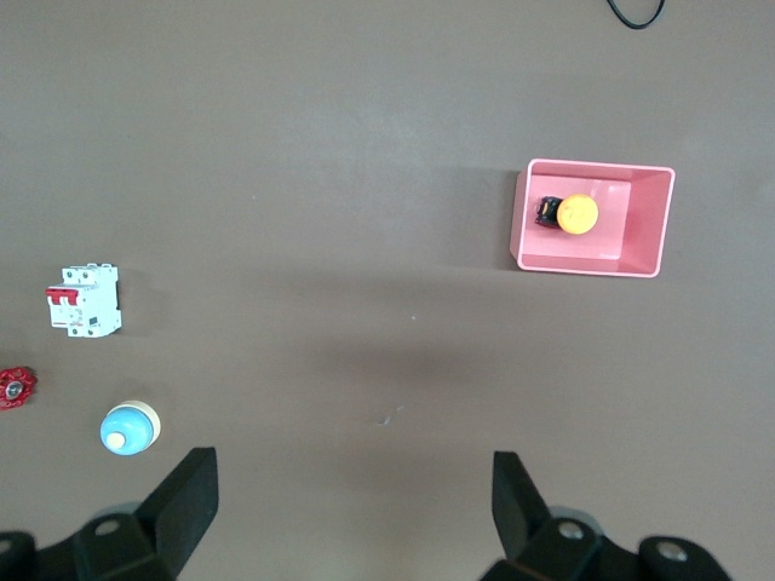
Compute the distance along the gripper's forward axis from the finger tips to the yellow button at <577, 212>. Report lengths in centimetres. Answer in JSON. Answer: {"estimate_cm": 29.7}
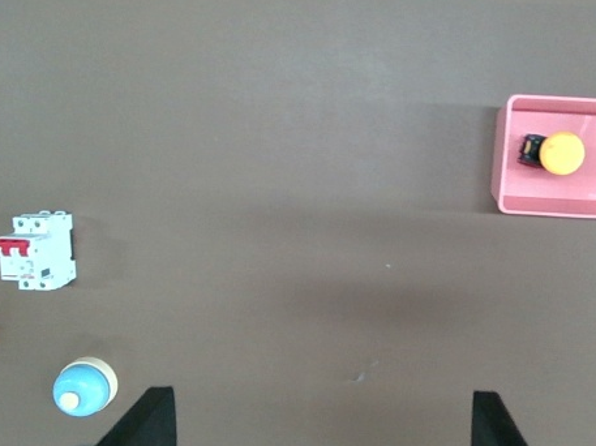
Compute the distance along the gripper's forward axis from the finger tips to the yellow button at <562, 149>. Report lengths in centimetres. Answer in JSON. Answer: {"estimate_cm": 29.5}
